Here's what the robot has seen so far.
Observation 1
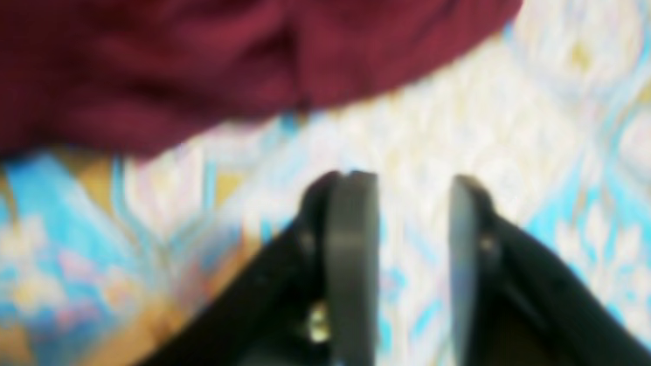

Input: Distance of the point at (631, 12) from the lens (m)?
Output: approx. 0.233 m
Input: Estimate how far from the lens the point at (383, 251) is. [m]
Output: approx. 0.187 m
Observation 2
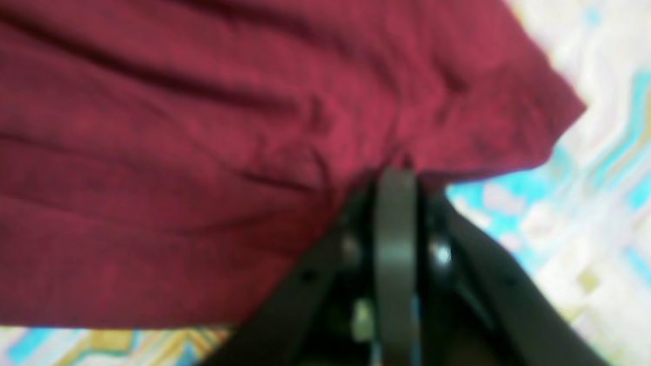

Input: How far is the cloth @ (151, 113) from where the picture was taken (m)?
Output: approx. 0.152 m
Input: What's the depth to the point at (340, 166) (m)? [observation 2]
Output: approx. 0.141 m
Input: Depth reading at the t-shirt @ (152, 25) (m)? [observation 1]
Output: approx. 0.198 m
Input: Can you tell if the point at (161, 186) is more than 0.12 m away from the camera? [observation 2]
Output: yes
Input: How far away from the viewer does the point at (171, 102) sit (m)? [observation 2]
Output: approx. 0.151 m
